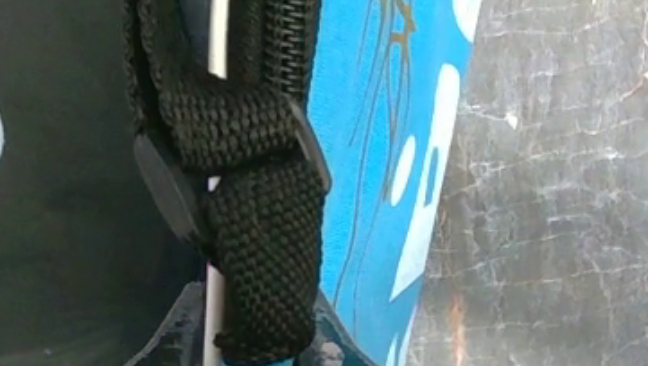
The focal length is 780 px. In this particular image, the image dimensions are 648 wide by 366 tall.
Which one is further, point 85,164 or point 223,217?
point 85,164

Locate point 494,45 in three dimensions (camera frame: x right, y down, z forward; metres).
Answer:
(0.070, -0.057, 0.329)

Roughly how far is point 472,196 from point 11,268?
0.633 ft

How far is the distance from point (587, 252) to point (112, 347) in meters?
0.204

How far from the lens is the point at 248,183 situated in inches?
3.90

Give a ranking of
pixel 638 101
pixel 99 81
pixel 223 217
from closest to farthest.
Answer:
pixel 223 217
pixel 99 81
pixel 638 101

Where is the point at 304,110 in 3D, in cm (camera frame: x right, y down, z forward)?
(-0.3, -1.0, 10.5)

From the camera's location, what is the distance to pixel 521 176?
0.335 m

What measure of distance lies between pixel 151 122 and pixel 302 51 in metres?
0.022

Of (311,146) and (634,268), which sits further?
(634,268)

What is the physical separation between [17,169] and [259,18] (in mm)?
228

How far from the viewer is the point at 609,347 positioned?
1.128 ft

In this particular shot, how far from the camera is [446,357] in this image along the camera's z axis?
344mm

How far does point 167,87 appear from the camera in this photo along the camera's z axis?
100mm

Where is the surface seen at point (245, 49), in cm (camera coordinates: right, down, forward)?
(-1.1, -1.8, 10.4)

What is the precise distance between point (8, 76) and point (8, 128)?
0.021m

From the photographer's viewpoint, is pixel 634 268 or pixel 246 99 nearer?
pixel 246 99

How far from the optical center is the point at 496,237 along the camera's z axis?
0.338 meters

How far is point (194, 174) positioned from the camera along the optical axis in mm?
100

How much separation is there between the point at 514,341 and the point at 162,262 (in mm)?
156

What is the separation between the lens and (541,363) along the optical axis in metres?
0.344

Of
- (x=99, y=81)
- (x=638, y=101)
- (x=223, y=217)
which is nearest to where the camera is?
(x=223, y=217)

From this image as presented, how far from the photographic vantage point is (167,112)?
0.100 metres
